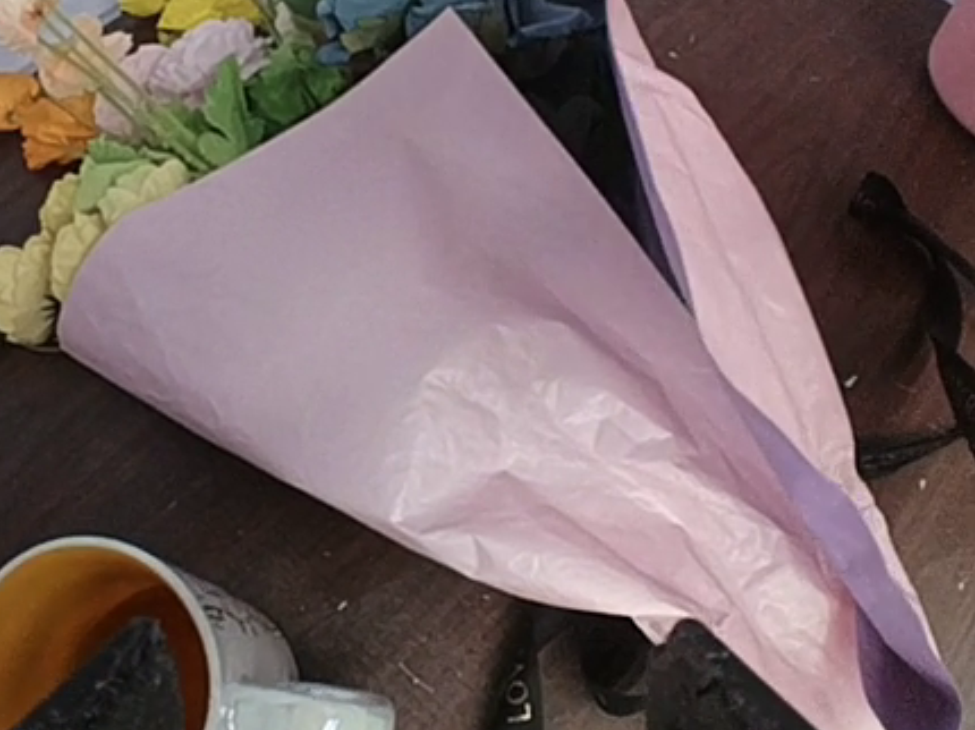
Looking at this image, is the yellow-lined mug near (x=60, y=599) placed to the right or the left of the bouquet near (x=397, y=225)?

left

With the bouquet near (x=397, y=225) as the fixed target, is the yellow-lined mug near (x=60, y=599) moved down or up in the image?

up

